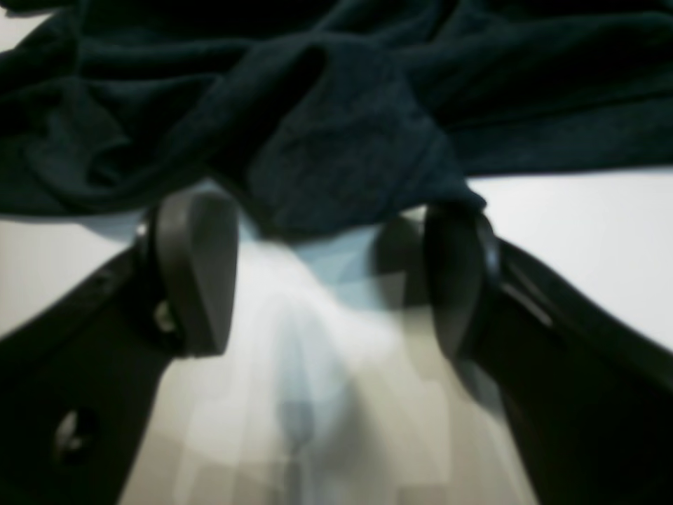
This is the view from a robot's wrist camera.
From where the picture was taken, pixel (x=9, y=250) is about 21.6 cm away.
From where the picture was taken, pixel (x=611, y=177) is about 11.5 cm away.
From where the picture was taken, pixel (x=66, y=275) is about 19.3 cm away.
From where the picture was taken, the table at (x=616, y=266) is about 10.8 cm away.
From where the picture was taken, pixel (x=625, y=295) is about 10.5 cm away.
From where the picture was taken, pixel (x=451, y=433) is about 10.9 cm away.
